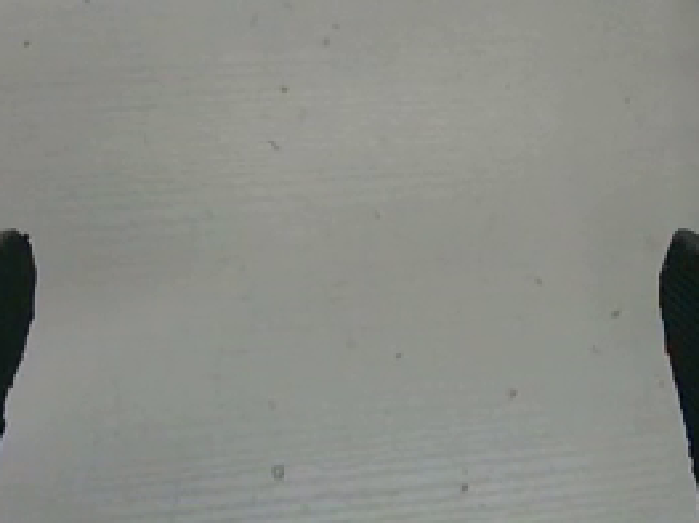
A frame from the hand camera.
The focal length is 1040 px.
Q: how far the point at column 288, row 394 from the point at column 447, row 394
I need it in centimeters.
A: That's roughly 5.6 cm.
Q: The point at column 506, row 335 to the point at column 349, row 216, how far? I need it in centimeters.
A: It's about 7.0 cm.
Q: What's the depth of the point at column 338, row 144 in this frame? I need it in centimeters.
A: Somewhere near 35.4 cm.
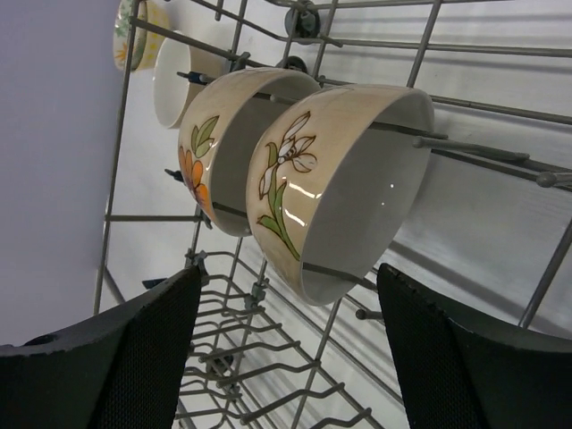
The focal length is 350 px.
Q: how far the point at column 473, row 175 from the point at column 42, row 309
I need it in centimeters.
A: That's roughly 98.7 cm.
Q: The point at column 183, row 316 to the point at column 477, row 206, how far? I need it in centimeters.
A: It's about 18.7 cm.
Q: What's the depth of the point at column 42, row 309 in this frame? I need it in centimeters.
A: Somewhere near 84.5 cm.
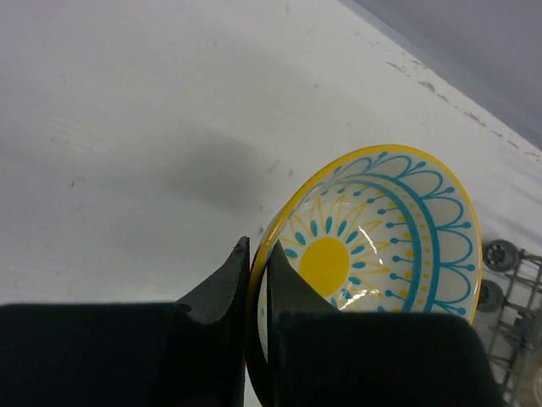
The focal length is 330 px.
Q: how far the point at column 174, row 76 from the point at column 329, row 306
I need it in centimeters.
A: That's roughly 20.9 cm.
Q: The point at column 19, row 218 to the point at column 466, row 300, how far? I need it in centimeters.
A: It's about 26.2 cm.
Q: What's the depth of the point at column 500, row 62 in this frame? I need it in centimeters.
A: Somewhere near 30.0 cm.
